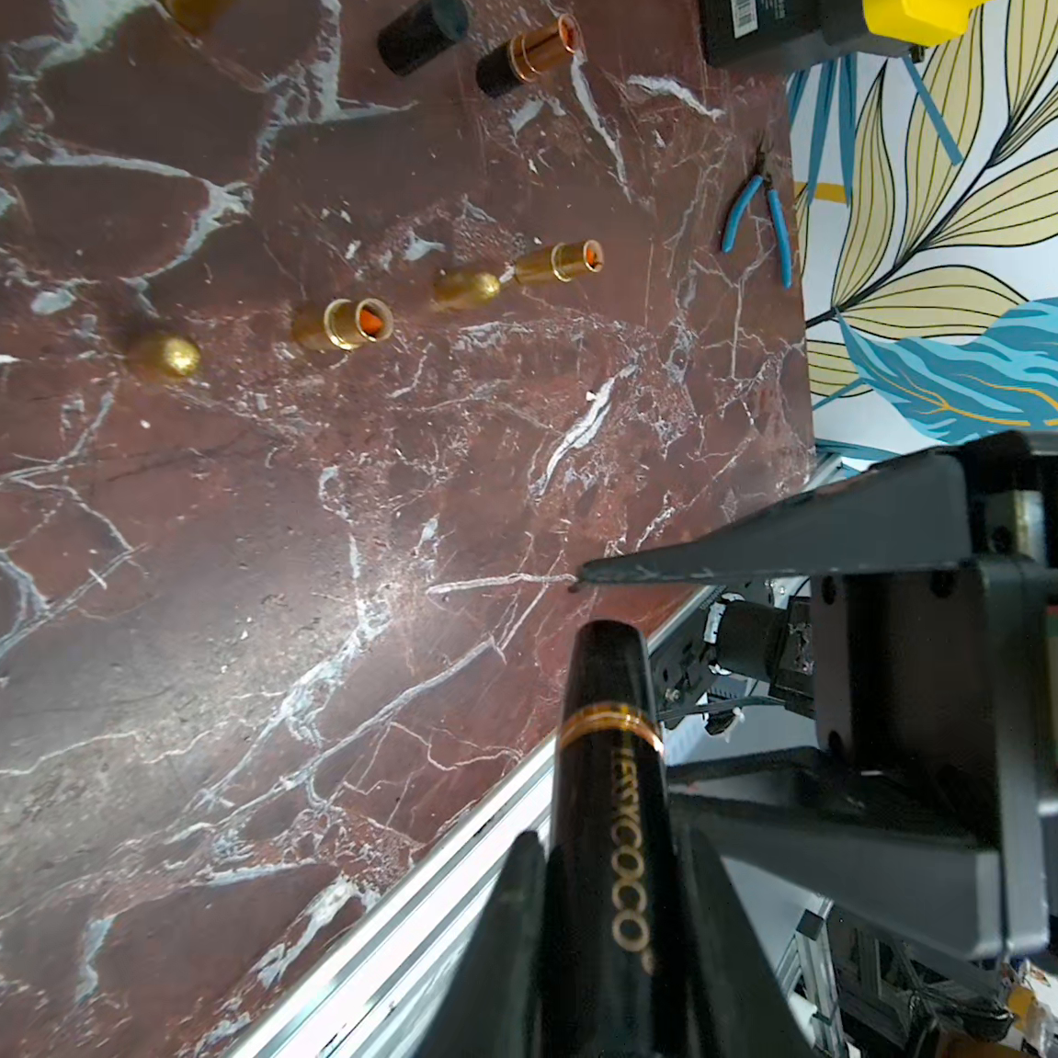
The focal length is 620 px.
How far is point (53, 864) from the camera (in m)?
0.236
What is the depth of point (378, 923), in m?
0.344
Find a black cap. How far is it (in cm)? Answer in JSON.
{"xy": [437, 21], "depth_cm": 27.6}
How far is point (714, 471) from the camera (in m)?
0.568
